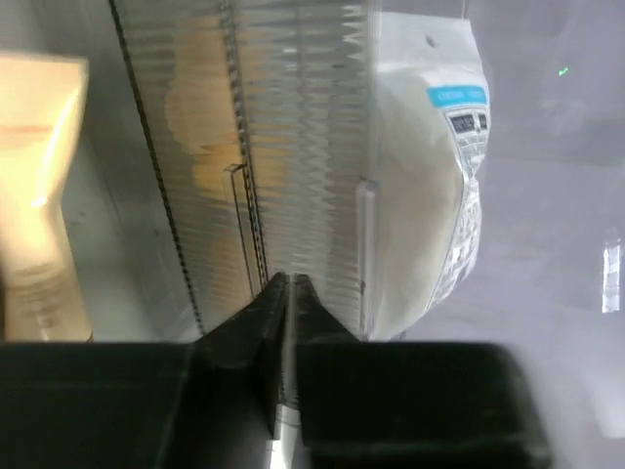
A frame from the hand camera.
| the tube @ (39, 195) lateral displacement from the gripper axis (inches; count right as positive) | -4 |
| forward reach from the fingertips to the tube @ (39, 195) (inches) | 1 |
